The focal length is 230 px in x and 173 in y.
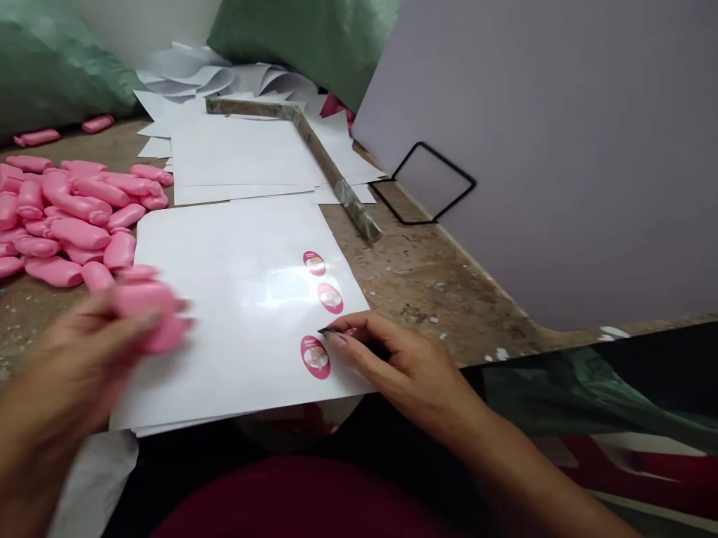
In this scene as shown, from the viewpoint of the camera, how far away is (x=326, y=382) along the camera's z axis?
21.7 cm

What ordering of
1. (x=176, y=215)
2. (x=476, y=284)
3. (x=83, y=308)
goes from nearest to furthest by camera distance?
(x=83, y=308), (x=176, y=215), (x=476, y=284)

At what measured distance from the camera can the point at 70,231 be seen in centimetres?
17.3

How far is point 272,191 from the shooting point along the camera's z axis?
0.38m

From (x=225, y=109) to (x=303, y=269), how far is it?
57.9 centimetres

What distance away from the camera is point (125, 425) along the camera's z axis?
13.2cm

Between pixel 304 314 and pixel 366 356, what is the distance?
0.08 m

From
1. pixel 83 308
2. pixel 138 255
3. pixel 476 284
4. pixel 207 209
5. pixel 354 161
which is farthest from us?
pixel 354 161

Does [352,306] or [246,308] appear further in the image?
[352,306]

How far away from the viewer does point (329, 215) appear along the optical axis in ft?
1.28

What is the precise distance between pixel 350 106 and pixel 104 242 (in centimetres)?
62.1

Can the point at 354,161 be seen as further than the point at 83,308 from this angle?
Yes

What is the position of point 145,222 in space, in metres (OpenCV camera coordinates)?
(-0.292, -0.091, 0.253)

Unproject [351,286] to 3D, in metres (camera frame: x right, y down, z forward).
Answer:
(-0.009, 0.029, 0.305)

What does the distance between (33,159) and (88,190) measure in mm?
224

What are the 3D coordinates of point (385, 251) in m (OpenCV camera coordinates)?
(0.032, -0.032, 0.375)

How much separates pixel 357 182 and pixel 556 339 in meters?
0.38

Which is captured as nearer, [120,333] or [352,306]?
[120,333]

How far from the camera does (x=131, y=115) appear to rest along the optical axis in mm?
398

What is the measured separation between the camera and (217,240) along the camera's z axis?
0.27m

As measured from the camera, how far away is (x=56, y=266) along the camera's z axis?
0.16 metres

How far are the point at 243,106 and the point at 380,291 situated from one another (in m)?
0.64

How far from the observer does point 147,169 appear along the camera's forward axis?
0.31m
